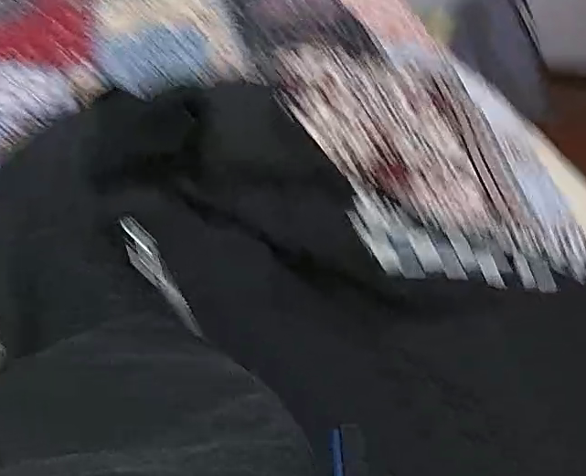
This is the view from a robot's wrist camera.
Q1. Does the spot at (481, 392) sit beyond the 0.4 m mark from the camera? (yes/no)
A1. no

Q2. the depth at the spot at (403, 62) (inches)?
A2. Looking through the camera, the spot at (403, 62) is about 21.1 in away.

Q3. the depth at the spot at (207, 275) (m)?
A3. From where the picture was taken, the spot at (207, 275) is about 0.267 m away.

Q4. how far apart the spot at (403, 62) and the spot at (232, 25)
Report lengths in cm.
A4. The distance separating the spot at (403, 62) and the spot at (232, 25) is roughly 17.7 cm.

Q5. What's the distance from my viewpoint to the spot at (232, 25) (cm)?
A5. The camera is separated from the spot at (232, 25) by 54.9 cm.

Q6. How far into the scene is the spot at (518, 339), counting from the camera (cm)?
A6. The estimated depth of the spot at (518, 339) from the camera is 30.4 cm.

